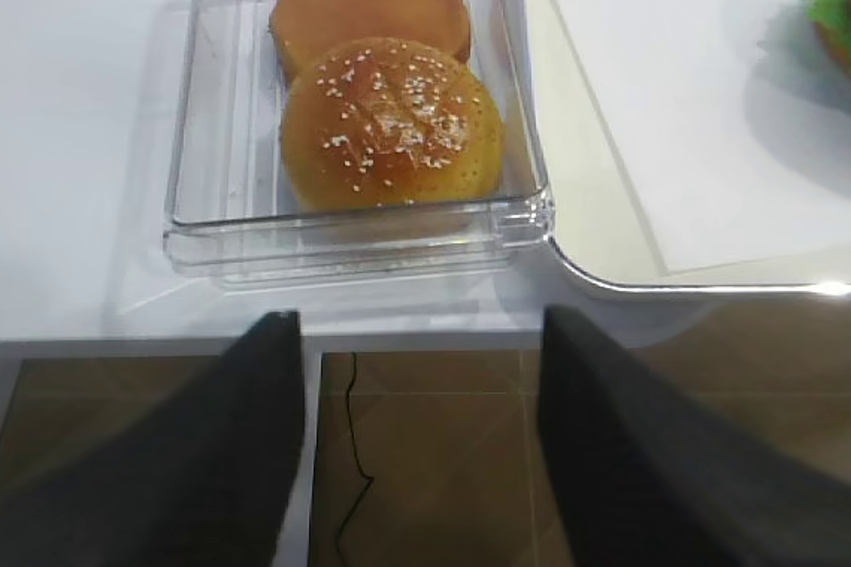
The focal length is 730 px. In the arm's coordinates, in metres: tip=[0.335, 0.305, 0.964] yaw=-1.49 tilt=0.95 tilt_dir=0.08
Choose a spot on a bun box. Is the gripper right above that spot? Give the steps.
Bun box: at (218, 91)
Spot straight below the gripper: (413, 539)
Error right in the picture ≈ -0.090 m
Error up in the picture ≈ 0.198 m
Picture right, in the arm's axes = (cos(yaw), sin(yaw)) = (cos(-1.49), sin(-1.49)) = (0.081, -0.997)
Picture up, in the arm's axes = (-sin(yaw), cos(yaw)) = (0.997, 0.081)
Move = error right × picture right + error up × picture up = -0.090 × (0.081, -0.997) + 0.198 × (0.997, 0.081) = (0.190, 0.106) m
Goal = tip + move = (0.335, 0.305) + (0.190, 0.106) = (0.525, 0.411) m
Length of the move = √(0.190² + 0.106²) = 0.218 m
Lined up (within 0.02 m)? 0.218 ≥ 0.02, so no
